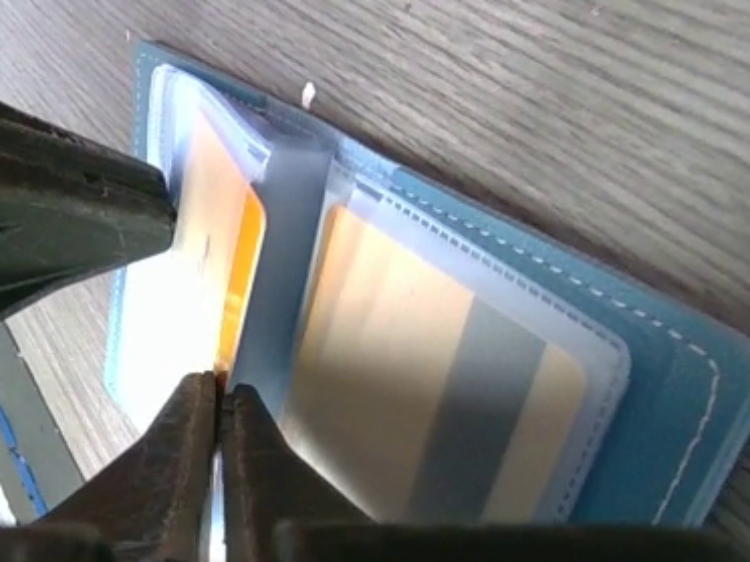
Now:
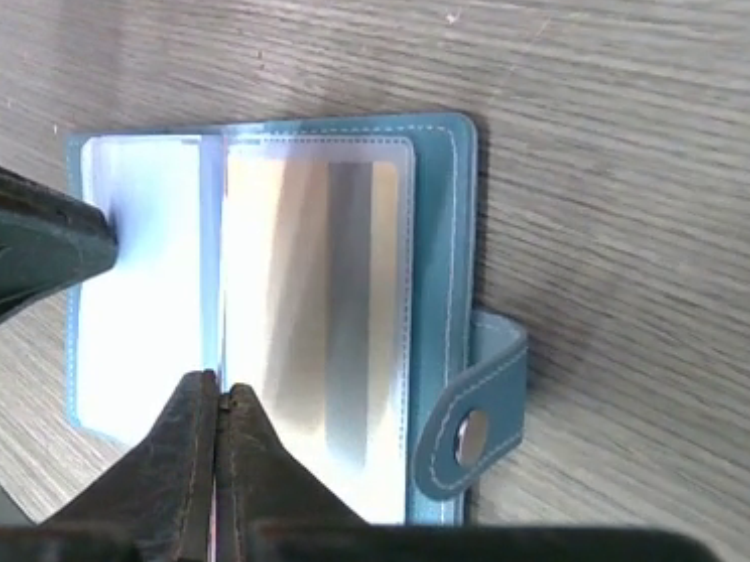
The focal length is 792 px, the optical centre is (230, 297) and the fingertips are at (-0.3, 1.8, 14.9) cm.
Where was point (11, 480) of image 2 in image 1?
[67, 427]
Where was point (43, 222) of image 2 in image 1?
[64, 198]
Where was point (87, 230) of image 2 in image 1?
[132, 206]
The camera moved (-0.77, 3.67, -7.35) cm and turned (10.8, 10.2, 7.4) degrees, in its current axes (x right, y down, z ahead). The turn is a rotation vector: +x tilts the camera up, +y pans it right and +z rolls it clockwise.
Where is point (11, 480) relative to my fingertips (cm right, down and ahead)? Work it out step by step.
Same point in image 1: (67, 427)
Lens distortion: small
With the camera's turn undone = (67, 427) rotated by (-10.8, -10.2, -7.4) degrees = (-70, 632)
Parallax in y = 632 - 480 = 152 px
Pixels from centre = 632 - 297 = 335 px
Depth = (focal length * move down - pixels from centre * move ahead) / parallax = (792 * 3.67 - 335 * (-7.35)) / 152 = (2906.64 - (-2462.25)) / 152 = 5368.89 / 152 = 35.3 cm
Right of the camera = (x - centre x) * depth / focal length = (11 - 230) * 35.3 / 792 = -9.8 cm
Down from the camera = (y - centre y) * depth / focal length = (480 - 297) * 35.3 / 792 = 8.2 cm
Offset = (right, down, depth) - fingertips = (-9.8, 8.2, 35.3) - (-0.3, 1.8, 14.9) = (-9.5, 6.4, 20.4) cm
Would the fingertips close on that exact spot? no
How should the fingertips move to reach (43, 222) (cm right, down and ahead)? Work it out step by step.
Same point in image 1: (64, 198)
Lens distortion: small
With the camera's turn undone = (64, 198) rotated by (-10.8, -10.2, -7.4) degrees = (-92, 379)
Parallax in y = 379 - 222 = 157 px
Pixels from centre = 379 - 297 = 82 px
Depth = (focal length * move down - pixels from centre * move ahead) / parallax = (792 * 3.67 - 82 * (-7.35)) / 157 = (2906.64 - (-602.7)) / 157 = 3509.34 / 157 = 22.4 cm
Right of the camera = (x - centre x) * depth / focal length = (43 - 230) * 22.4 / 792 = -5.3 cm
Down from the camera = (y - centre y) * depth / focal length = (222 - 297) * 22.4 / 792 = -2.1 cm
Offset = (right, down, depth) - fingertips = (-5.3, -2.1, 22.4) - (-0.3, 1.8, 14.9) = (-5.0, -3.9, 7.5) cm
Would the fingertips close on that exact spot? no
